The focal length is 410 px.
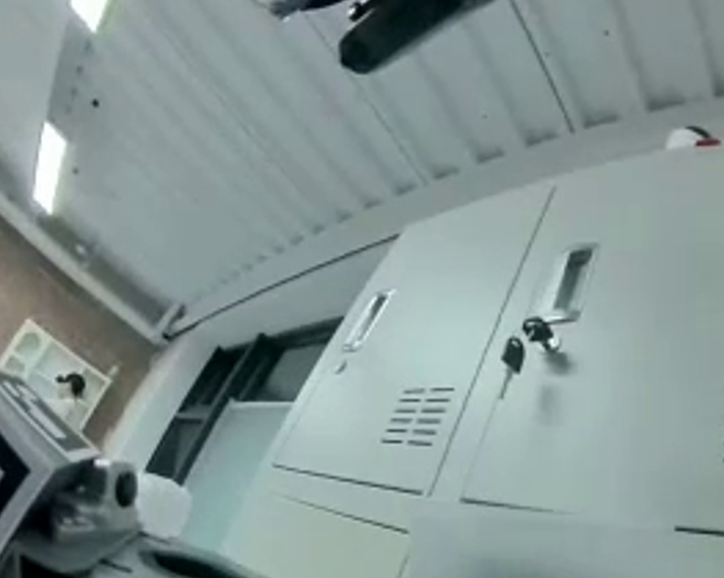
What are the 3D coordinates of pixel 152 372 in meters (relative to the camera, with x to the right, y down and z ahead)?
(-2.077, 0.709, 4.182)

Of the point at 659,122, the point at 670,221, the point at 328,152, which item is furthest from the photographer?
the point at 328,152

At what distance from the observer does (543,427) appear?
25.6 cm

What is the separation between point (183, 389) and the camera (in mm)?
3784

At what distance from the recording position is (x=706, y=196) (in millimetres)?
313

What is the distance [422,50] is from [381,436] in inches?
62.33

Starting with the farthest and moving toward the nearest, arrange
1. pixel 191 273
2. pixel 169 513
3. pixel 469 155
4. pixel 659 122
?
pixel 191 273, pixel 469 155, pixel 169 513, pixel 659 122

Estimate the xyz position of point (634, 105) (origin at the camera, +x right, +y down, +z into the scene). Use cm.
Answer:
(85.2, -69.2, 124.0)

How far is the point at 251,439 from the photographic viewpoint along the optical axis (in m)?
2.421

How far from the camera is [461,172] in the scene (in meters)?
1.844

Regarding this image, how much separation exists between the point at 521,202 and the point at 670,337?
1.094 feet

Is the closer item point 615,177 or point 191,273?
point 615,177

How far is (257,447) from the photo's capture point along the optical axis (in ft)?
7.521

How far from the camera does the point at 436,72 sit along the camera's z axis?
63.15 inches

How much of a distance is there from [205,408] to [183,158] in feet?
5.961

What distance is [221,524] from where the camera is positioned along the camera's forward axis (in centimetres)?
203.8

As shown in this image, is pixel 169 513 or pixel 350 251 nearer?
pixel 169 513

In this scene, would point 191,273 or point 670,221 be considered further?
point 191,273

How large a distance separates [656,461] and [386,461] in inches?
9.13

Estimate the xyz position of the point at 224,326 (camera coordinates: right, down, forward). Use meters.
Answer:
(-1.141, 0.272, 3.646)

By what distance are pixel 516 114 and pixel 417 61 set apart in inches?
16.58

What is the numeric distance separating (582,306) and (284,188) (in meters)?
2.298

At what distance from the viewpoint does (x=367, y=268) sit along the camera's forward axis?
7.306 ft
